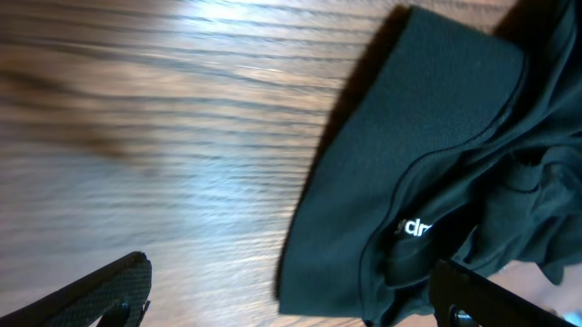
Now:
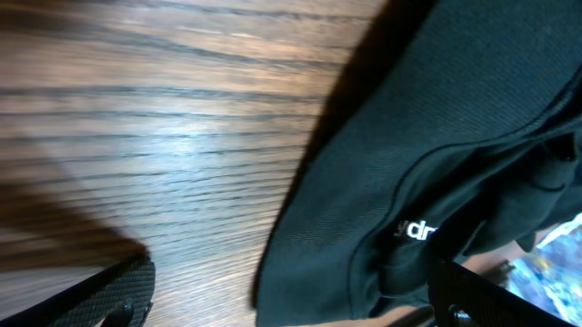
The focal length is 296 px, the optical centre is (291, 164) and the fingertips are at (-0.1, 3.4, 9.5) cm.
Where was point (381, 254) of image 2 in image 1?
[386, 253]
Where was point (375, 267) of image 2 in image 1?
[382, 268]
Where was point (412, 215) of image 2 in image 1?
[409, 214]
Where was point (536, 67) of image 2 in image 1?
[475, 89]
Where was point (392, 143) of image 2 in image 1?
[382, 148]
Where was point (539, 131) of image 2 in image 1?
[493, 137]
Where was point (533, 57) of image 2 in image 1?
[471, 82]
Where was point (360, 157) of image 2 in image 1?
[358, 161]
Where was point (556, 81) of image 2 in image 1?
[495, 99]
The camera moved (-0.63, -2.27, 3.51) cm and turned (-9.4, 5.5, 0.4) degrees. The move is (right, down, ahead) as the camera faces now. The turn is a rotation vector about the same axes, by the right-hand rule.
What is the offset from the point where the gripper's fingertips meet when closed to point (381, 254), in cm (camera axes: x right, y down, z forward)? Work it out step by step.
Match in image 1: (386, 253)
Lens distortion: small
With the camera's turn undone = (386, 253) rotated by (9.4, -5.5, -0.4) degrees = (353, 200)
Disparity in y = 200 - 254 = -54 px
Pixels from centre = 200 - 164 = 36 px
Depth = (focal length * move down - pixels from centre * move ahead) / disparity = (296 * (-2.27) - 36 * 3.51) / (-54) = (-671.92 - 126.36) / (-54) = -798.28 / (-54) = 14.8 cm
Right of the camera = (x - centre x) * depth / focal length = (381 - 291) * 14.8 / 296 = 4.5 cm
Down from the camera = (y - centre y) * depth / focal length = (254 - 164) * 14.8 / 296 = 4.5 cm
Offset = (right, down, depth) - fingertips = (4.5, 4.5, 14.8) - (-0.1, 3.4, 9.5) = (4.6, 1.1, 5.3) cm
Between the fingers? no
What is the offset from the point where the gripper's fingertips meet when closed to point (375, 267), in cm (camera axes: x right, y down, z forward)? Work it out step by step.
Match in image 1: (382, 268)
Lens distortion: small
With the camera's turn undone = (382, 268) rotated by (9.4, -5.5, -0.4) degrees = (349, 214)
Disparity in y = 214 - 267 = -53 px
Pixels from centre = 214 - 164 = 50 px
Depth = (focal length * move down - pixels from centre * move ahead) / disparity = (296 * (-2.27) - 50 * 3.51) / (-53) = (-671.92 - 175.5) / (-53) = -847.42 / (-53) = 16.0 cm
Right of the camera = (x - centre x) * depth / focal length = (375 - 291) * 16.0 / 296 = 4.5 cm
Down from the camera = (y - centre y) * depth / focal length = (267 - 164) * 16.0 / 296 = 5.6 cm
Offset = (right, down, depth) - fingertips = (4.5, 5.6, 16.0) - (-0.1, 3.4, 9.5) = (4.6, 2.2, 6.5) cm
Between the fingers? no
